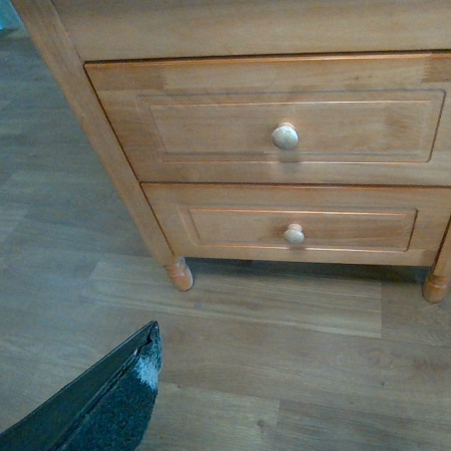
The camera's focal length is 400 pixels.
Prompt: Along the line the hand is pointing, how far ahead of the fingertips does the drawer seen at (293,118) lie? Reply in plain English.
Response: Only counting the approach direction, the drawer seen at (293,118) is forward of the fingertip plane by 319 mm.

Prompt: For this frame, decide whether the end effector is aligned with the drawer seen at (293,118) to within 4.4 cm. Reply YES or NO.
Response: YES.

